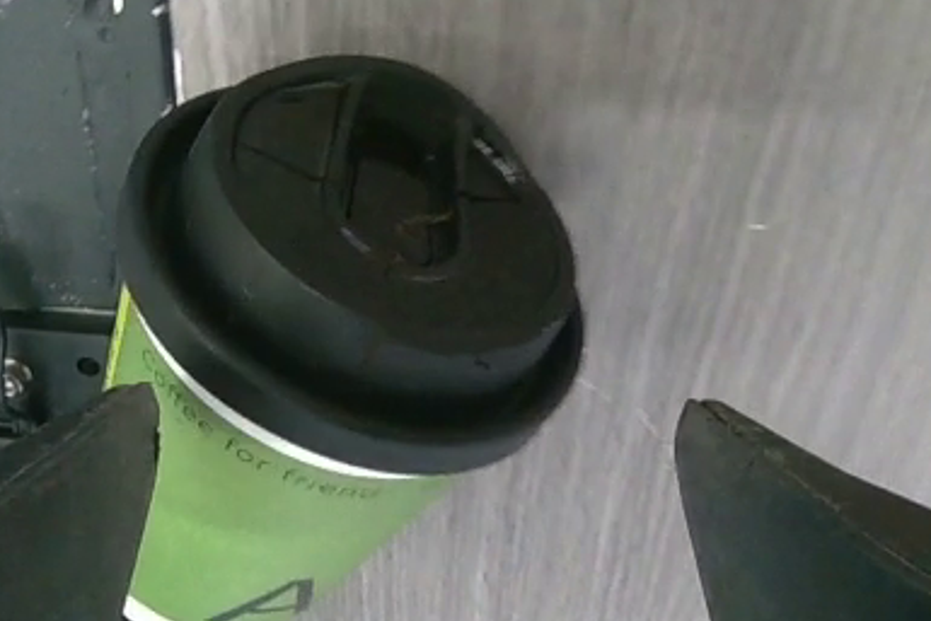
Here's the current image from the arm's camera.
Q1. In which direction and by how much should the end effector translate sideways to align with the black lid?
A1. 1 centimetre to the left.

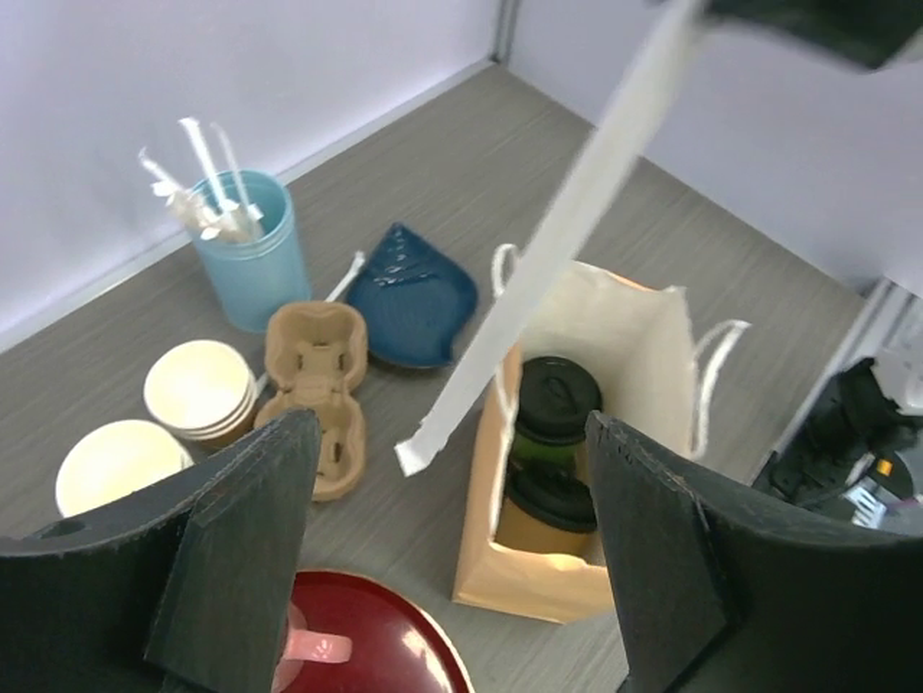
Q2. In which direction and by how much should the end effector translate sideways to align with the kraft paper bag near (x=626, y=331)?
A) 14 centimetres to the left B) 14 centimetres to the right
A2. B

